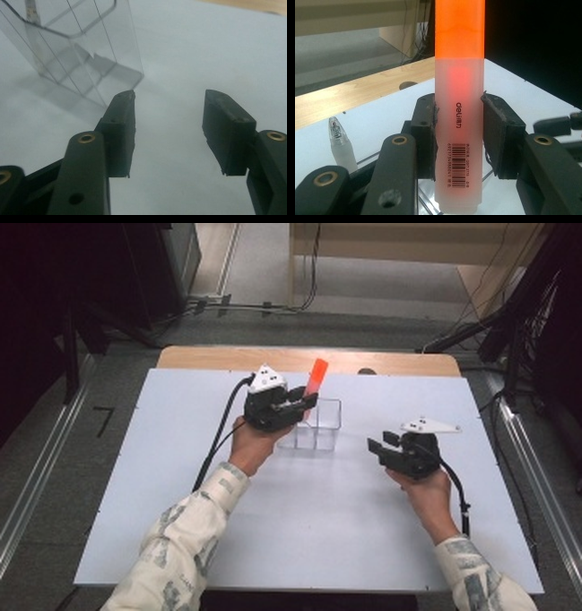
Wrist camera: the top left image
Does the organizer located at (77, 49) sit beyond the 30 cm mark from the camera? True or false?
False
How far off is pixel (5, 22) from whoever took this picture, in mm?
176 mm
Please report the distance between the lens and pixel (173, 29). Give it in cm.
26.4 cm
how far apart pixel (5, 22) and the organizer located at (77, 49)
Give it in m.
0.090 m
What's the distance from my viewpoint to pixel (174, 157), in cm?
16.0 cm
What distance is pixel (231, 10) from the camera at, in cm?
27.1 cm
